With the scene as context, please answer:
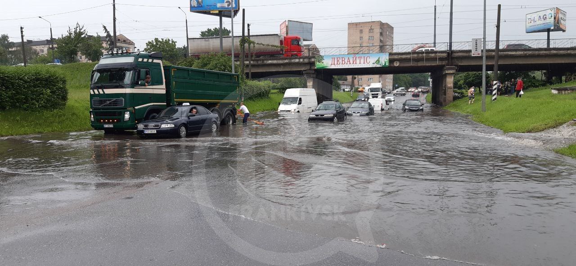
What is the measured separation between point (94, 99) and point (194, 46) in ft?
116

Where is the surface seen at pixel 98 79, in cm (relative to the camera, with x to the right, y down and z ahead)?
(-807, -227, 1786)

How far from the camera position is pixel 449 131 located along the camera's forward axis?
63.7 feet

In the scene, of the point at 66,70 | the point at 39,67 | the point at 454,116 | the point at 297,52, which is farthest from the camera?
the point at 297,52

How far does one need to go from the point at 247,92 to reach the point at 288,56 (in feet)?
34.7

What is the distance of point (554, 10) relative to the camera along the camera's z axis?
58312 mm

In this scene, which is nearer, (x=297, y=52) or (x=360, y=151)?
(x=360, y=151)

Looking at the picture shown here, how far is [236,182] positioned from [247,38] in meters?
41.2

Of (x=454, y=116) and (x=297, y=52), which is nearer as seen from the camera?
(x=454, y=116)

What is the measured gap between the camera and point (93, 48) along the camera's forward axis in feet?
200

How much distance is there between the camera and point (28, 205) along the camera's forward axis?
261 inches

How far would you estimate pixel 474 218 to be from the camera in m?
5.79

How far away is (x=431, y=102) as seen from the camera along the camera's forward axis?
61594mm

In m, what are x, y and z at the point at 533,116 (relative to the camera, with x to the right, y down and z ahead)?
(11.58, -0.76, 19.75)

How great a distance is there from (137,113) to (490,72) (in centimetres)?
6772

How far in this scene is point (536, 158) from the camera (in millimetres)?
11125

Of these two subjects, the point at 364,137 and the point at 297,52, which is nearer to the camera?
the point at 364,137

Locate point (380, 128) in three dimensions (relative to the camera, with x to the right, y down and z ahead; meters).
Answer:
(4.73, -0.23, 21.53)

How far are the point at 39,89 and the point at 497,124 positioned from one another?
2278 centimetres

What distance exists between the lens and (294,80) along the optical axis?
76.3m

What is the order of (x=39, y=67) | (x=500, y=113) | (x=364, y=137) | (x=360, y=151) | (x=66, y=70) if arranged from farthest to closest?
(x=66, y=70), (x=500, y=113), (x=39, y=67), (x=364, y=137), (x=360, y=151)

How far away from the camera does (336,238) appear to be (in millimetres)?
5074

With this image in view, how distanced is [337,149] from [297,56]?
3882cm
